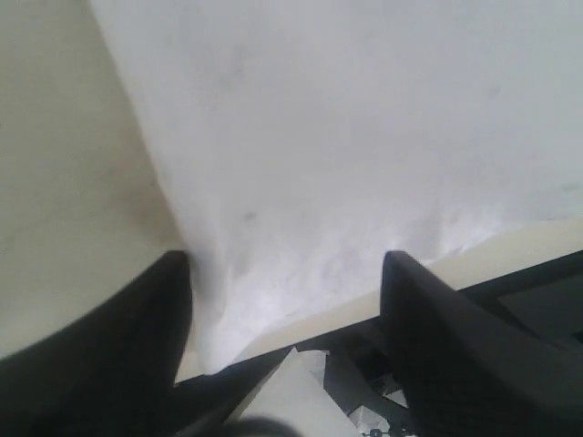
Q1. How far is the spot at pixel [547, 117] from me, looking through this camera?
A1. Around 0.165 metres

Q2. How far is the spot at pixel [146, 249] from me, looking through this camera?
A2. Around 0.127 metres

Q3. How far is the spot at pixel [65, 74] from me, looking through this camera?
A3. Around 0.091 metres

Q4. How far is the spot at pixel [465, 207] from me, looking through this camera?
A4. Around 0.179 metres

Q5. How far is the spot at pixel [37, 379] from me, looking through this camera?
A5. Around 0.070 metres

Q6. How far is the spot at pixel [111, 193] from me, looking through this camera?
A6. Around 0.112 metres

